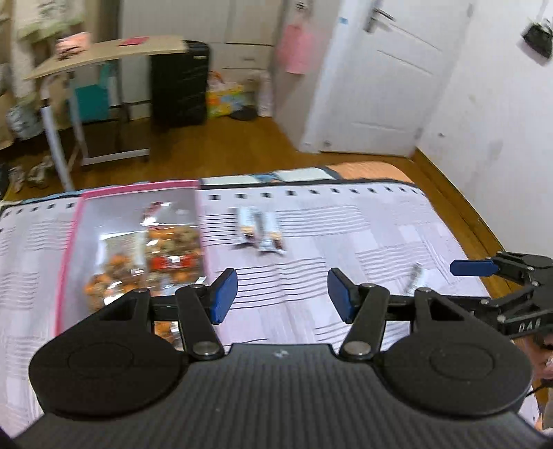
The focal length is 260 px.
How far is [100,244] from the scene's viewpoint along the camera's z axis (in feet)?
1.252

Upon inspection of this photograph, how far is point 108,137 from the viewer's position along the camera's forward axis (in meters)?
1.174

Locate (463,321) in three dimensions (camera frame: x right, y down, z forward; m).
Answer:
(0.058, 0.035, 0.061)

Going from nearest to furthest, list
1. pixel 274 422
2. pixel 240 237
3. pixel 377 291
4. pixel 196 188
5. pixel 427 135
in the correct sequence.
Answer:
pixel 274 422
pixel 377 291
pixel 196 188
pixel 240 237
pixel 427 135

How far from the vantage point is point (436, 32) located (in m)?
1.068

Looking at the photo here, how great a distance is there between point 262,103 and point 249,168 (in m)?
0.670

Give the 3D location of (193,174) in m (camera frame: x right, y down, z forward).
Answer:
(-0.423, -0.188, 1.215)

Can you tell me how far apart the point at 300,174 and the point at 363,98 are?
3.281 ft

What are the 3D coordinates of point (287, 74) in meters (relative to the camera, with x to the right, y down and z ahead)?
(0.046, -0.883, 1.478)

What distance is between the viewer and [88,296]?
0.255 m

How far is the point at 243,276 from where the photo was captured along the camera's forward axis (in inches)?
16.14

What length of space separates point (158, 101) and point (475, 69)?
6.622 feet

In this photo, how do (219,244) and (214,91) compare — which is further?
(214,91)

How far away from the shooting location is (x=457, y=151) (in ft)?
4.740

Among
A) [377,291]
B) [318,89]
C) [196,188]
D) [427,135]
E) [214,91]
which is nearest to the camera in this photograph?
[377,291]

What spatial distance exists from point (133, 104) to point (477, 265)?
5.902 feet

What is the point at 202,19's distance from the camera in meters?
1.189

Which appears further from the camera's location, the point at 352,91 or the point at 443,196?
the point at 443,196

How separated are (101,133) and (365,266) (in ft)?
4.837

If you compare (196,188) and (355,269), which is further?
(355,269)

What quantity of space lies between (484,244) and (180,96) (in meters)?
2.120

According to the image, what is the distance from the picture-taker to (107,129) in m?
1.176

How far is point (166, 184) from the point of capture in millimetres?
377
